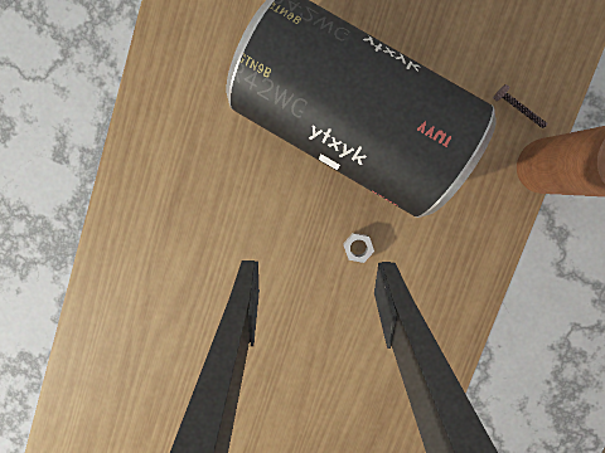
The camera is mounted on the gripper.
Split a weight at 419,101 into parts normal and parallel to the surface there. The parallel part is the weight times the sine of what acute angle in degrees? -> 19
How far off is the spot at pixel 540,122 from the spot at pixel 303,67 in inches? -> 5.7
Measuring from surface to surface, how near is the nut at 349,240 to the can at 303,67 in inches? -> 1.1
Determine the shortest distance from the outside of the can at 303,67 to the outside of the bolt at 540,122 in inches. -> 0.9
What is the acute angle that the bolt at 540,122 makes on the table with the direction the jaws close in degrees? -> 37
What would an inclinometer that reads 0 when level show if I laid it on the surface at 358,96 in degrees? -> 2
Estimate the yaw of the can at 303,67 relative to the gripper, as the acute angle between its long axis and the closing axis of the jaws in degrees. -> 30
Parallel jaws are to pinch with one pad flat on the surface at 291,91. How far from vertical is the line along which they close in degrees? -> 24
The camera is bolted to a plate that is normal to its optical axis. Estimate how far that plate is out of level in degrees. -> 7
